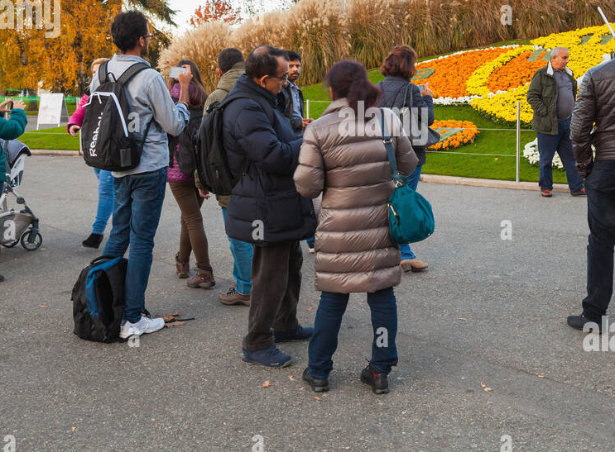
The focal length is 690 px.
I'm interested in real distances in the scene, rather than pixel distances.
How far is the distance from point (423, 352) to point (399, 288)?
4.81 feet

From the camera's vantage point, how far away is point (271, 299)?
4.68 metres

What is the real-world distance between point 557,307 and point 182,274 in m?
3.53

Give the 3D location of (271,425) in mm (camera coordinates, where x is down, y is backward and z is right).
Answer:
(1070, -3878, -184)

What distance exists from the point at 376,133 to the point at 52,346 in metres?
2.94

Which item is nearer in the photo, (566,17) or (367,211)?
(367,211)

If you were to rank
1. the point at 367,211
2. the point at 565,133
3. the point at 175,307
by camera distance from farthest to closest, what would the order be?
the point at 565,133, the point at 175,307, the point at 367,211

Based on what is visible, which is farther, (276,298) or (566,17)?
(566,17)

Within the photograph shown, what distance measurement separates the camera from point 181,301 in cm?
625

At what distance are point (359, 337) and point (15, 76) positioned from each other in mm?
33576

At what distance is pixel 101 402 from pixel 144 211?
1.50 metres

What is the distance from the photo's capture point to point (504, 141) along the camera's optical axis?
1362cm

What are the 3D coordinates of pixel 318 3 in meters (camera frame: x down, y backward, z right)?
(-7.06, -21.50, 0.33)

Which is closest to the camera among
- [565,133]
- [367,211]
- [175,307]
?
[367,211]

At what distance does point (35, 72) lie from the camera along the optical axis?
34.2 meters

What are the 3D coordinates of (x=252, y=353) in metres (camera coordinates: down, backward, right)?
(0.84, -4.74, -0.35)

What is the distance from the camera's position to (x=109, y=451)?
3.72 m

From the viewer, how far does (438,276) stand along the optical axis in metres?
6.59

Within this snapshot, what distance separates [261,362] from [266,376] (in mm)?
153

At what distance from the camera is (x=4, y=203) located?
8493 mm

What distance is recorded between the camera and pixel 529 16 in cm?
1877

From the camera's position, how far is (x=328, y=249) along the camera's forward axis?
4.09m

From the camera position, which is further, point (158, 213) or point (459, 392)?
point (158, 213)
